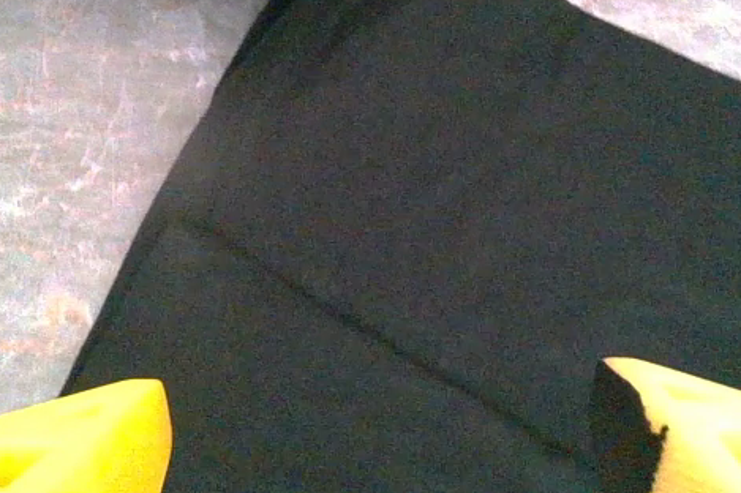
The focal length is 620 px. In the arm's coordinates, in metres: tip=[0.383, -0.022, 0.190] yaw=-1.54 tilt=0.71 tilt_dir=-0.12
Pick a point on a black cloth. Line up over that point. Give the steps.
Black cloth: at (449, 193)
Where the gripper would land: (328, 347)
Gap right in the picture ≈ 0.055 m
Gap up in the picture ≈ 0.068 m
Picture right, in the arm's axes = (cos(yaw), sin(yaw)) = (cos(-1.54), sin(-1.54)) = (0.031, -1.000)
Picture up, in the arm's axes = (-sin(yaw), cos(yaw)) = (1.000, 0.031)
Move = gap right × picture right + gap up × picture up = 0.055 × (0.031, -1.000) + 0.068 × (1.000, 0.031) = (0.070, -0.053) m
Target = tip + move = (0.383, -0.022) + (0.070, -0.053) = (0.453, -0.075) m
Distance to move = √(0.070² + (-0.053)²) = 0.088 m
Lined up before moving (within 0.02 m)? 0.088 ≥ 0.02, so no
